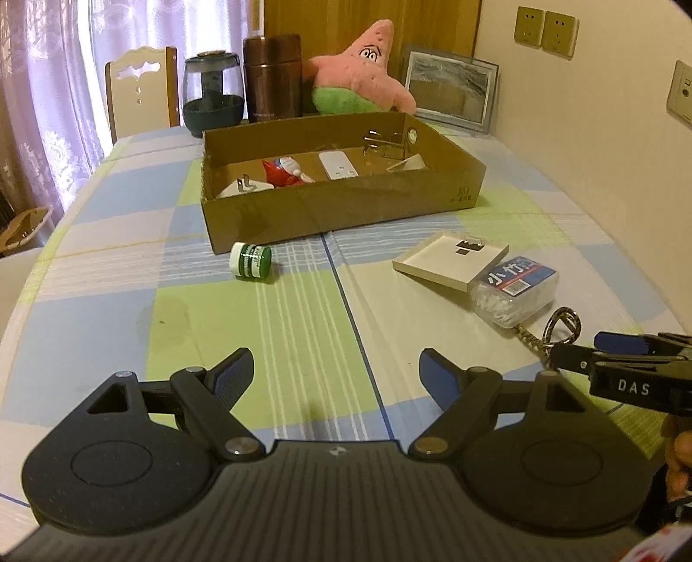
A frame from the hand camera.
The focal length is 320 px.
Operator: The green jar vs the cardboard tray, which is nearer the lens? Tell me briefly.
Robot: The green jar, I think.
Operator: open gripper how much for the green jar? Tell me briefly.
Robot: Looks like 3.9 centimetres.
